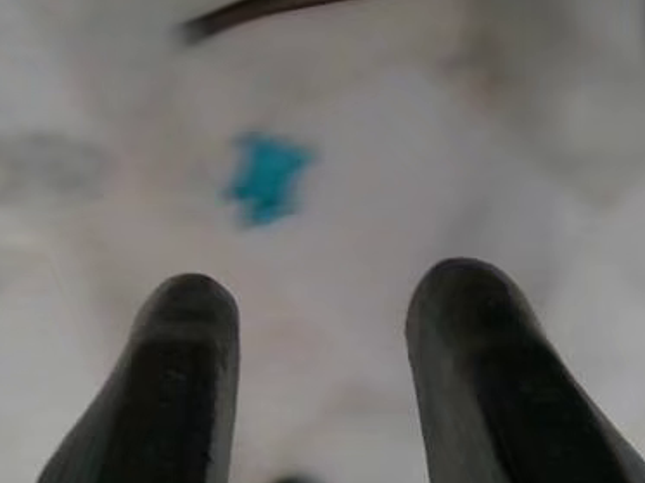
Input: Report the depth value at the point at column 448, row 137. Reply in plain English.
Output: The estimated depth of the point at column 448, row 137 from the camera is 74.9 centimeters.
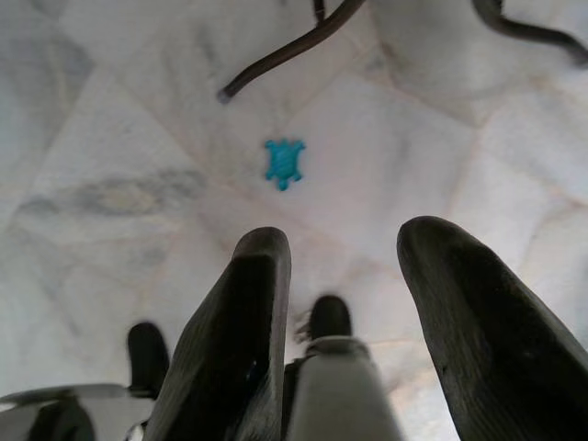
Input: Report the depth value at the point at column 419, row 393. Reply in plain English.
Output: The estimated depth of the point at column 419, row 393 from the camera is 62.3 centimeters.
